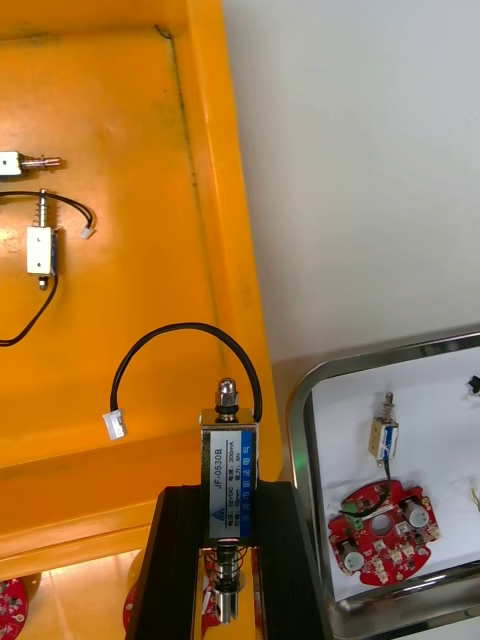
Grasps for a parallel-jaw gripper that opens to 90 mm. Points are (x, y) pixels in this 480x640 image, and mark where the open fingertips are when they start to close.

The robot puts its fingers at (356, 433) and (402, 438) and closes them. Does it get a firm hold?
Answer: Yes

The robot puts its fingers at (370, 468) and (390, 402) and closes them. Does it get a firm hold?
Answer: No

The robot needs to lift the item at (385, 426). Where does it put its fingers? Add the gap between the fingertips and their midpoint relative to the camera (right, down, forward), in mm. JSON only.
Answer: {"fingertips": [[358, 437], [401, 436]], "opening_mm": 38, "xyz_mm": [120, 102, 315]}

